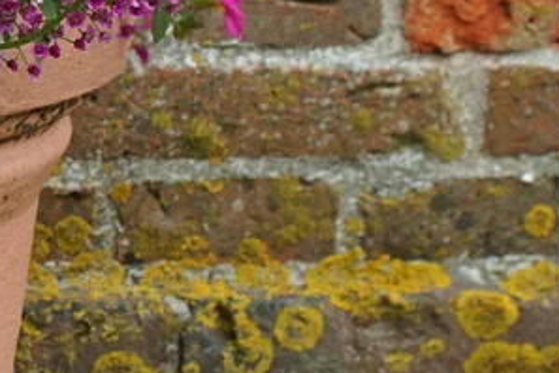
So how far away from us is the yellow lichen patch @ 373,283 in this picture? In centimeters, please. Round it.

The camera is 126 cm from the yellow lichen patch @ 373,283.

